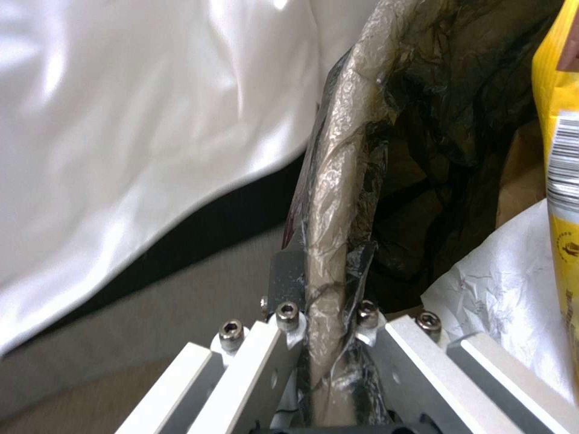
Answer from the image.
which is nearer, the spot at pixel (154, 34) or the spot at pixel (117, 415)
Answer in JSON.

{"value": "spot at pixel (154, 34)"}

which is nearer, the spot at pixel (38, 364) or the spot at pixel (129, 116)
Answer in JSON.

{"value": "spot at pixel (129, 116)"}

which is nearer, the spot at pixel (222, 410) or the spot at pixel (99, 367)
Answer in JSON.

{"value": "spot at pixel (222, 410)"}

